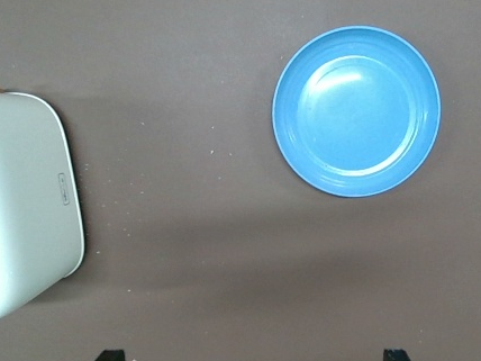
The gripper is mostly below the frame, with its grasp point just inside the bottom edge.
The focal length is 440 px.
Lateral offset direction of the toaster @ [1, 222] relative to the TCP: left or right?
From what I can see, left.

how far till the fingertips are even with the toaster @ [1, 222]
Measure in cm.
Estimated 23.2cm.

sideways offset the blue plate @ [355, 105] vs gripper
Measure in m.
That's 0.097m to the right.

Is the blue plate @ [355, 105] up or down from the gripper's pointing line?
It's up in the gripper's frame.

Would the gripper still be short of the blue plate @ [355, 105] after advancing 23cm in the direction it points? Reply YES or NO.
YES.

